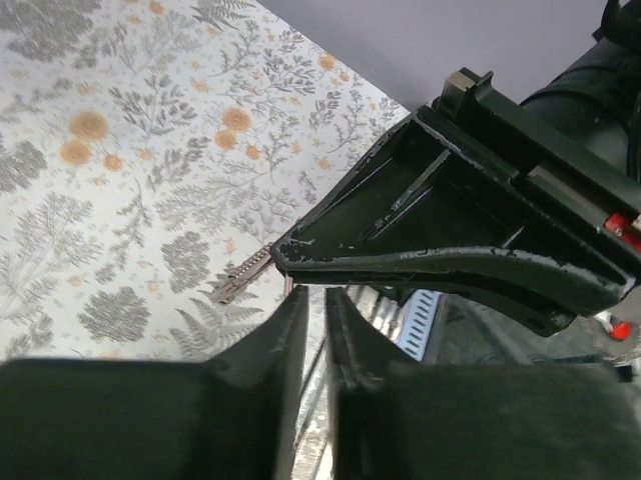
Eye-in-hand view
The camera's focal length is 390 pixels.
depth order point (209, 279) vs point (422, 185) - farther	point (209, 279)
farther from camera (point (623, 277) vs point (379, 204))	point (379, 204)
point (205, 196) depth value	18.8 in
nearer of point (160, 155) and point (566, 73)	point (566, 73)
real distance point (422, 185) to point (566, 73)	3.7 in
